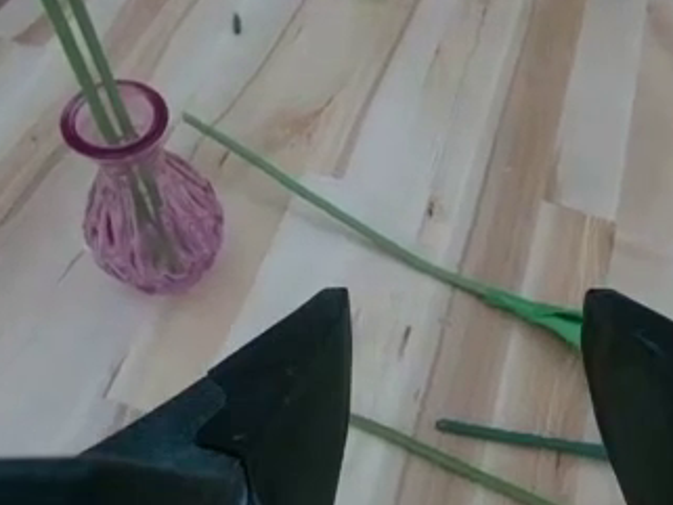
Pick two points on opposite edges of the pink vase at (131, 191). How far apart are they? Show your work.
True span ≈ 4.8 cm
Edges: (84, 215), (189, 163)
Span in pixels = √((189 − 84)² + (215 − 163)²) = 117 px
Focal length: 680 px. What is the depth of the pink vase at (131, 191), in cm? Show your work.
Depth = focal length × true span ÷ span in pixels = 680 × 4.8 ÷ 117 = 27.9 cm
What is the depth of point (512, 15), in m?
0.47
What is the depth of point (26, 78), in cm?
39.0
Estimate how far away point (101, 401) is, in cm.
30.1
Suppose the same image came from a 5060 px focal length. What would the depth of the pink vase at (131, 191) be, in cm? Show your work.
Depth = focal length × true span ÷ span in pixels = 5060 × 4.8 ÷ 117 = 207.6 cm
